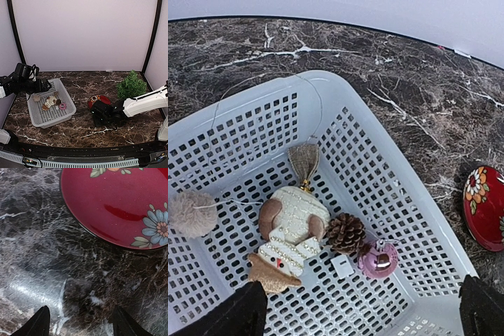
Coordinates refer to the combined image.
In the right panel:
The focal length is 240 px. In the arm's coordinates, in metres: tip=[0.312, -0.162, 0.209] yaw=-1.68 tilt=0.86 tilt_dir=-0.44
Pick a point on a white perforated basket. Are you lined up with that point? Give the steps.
White perforated basket: pixel (371, 174)
Spot straight below the gripper: (304, 273)
Error right in the image ≈ 0.061 m
Error up in the image ≈ 0.108 m
Image right, in the arm's axes = (cos(yaw), sin(yaw)) = (cos(-1.68), sin(-1.68)) = (-0.109, -0.994)
Image up, in the arm's axes = (-sin(yaw), cos(yaw)) = (0.994, -0.109)
Move = error right · image right + error up · image up = 0.061 · (-0.109, -0.994) + 0.108 · (0.994, -0.109) = (0.101, -0.072) m
Target = tip + move = (0.312, -0.162) + (0.101, -0.072) = (0.413, -0.234) m
Length of the move = √(0.101² + (-0.072)²) = 0.124 m
Lined up (within 0.02 m)? 0.124 ≥ 0.02, so no
